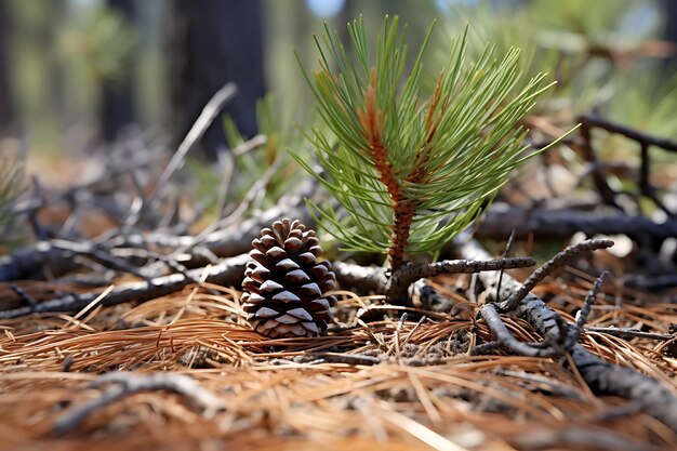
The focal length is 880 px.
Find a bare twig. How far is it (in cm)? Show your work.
Position in the image: (134, 387)
Endpoints: (54, 422), (212, 394)
Size in pixels = sqrt((212 - 54)**2 + (422 - 394)**2) = 160 px
True size ~ 6.7 cm
Depth = focal length * true size / size in pixels = 880 * 6.7 / 160 = 36.9 cm
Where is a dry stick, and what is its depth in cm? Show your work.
Position in the image: (416, 273)
Endpoints: (339, 281), (533, 262)
Size in pixels = sqrt((533 - 339)**2 + (281 - 262)**2) = 195 px
True size ~ 11.0 cm
Depth = focal length * true size / size in pixels = 880 * 11.0 / 195 = 49.6 cm
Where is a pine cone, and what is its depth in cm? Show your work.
Position in the image: (288, 282)
Endpoints: (283, 220), (290, 335)
Size in pixels = sqrt((290 - 283)**2 + (335 - 220)**2) = 115 px
True size ~ 6.4 cm
Depth = focal length * true size / size in pixels = 880 * 6.4 / 115 = 49.0 cm
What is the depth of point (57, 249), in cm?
62.8
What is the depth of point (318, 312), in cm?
48.7
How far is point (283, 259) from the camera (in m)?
0.498
